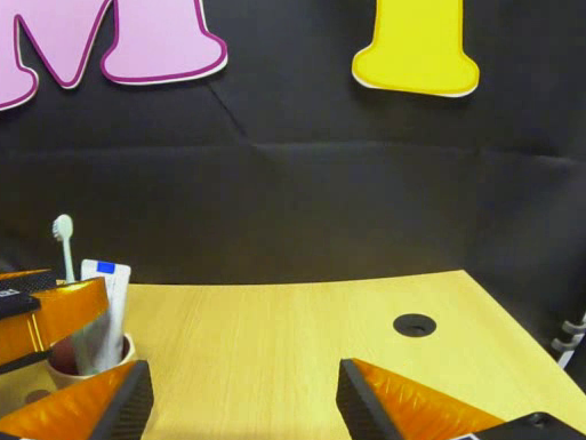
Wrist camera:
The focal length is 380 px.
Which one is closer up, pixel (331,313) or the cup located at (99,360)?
The cup located at (99,360)
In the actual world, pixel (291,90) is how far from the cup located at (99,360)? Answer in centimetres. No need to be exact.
38 cm
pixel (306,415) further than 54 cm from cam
No
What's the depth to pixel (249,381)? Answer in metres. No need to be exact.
0.34 m
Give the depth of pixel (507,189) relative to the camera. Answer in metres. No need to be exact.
0.49 m
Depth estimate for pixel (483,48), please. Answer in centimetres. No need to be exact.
39 cm
